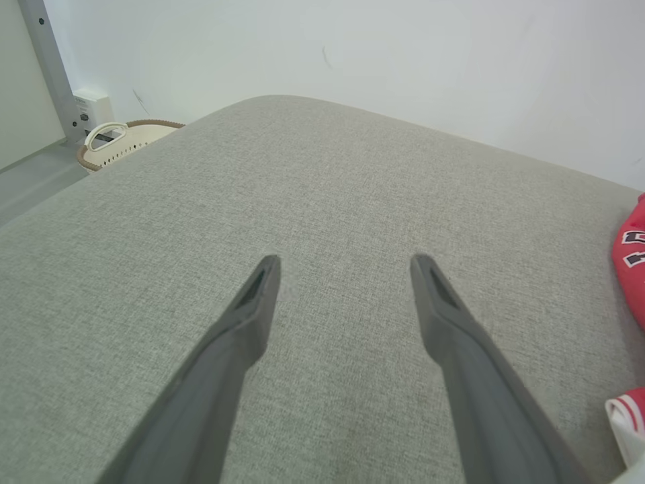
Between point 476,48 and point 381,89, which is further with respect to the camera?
point 381,89

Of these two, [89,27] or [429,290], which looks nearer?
[429,290]

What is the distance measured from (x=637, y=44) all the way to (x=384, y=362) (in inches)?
23.41

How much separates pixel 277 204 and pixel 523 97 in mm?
488

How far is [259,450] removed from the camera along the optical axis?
5.10 inches

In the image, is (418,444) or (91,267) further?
(91,267)

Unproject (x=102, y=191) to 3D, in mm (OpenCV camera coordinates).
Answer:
(-164, -37, 248)

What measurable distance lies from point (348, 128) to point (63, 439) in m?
0.34

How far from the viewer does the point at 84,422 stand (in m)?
0.14

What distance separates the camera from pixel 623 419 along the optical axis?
0.415 feet

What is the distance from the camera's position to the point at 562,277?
202mm

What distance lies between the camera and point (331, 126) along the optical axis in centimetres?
35.9

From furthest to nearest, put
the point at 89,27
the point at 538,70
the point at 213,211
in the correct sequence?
the point at 89,27 > the point at 538,70 > the point at 213,211

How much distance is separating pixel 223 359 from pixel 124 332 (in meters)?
0.12

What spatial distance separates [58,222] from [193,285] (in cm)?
11.6

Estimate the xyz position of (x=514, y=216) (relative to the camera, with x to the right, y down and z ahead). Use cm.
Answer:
(15.4, -2.1, 24.9)

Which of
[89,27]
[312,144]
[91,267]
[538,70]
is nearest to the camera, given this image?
[91,267]

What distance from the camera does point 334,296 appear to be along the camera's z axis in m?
0.18

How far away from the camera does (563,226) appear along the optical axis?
24.7cm

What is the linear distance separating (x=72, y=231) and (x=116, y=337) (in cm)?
9.5

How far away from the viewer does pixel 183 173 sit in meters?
0.27

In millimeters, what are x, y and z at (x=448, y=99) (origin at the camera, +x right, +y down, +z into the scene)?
(214, -243, 544)

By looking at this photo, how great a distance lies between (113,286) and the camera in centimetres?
18.1
